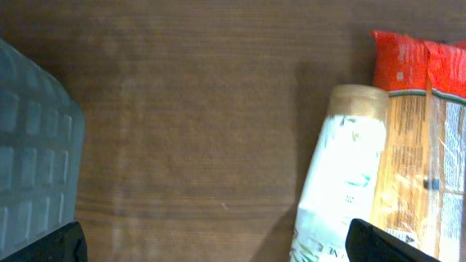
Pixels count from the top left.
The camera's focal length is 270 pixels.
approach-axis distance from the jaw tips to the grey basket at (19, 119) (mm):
87
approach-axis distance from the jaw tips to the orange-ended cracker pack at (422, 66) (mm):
166
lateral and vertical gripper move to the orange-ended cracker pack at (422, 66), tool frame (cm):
17.9 right / 3.0 up
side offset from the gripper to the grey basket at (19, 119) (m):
0.127 left
